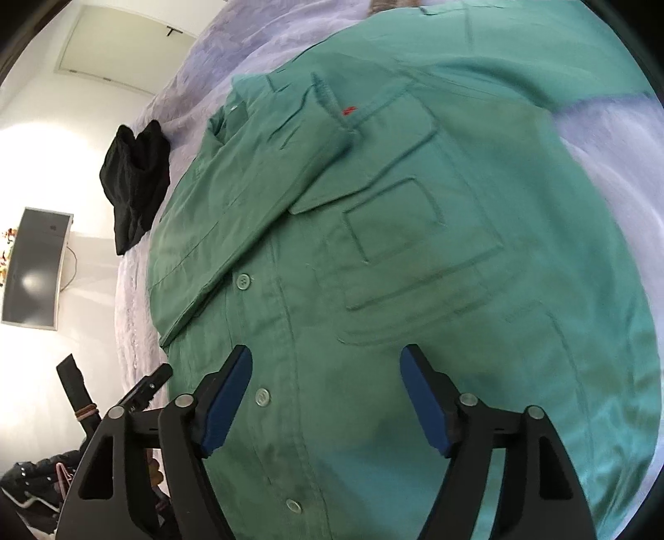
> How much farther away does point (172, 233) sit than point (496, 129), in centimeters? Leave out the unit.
20.3
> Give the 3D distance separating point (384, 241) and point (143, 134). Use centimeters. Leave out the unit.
63.1
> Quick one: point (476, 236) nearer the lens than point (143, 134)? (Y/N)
Y
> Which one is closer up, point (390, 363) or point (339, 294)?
point (390, 363)
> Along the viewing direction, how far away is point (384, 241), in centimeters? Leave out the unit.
14.6
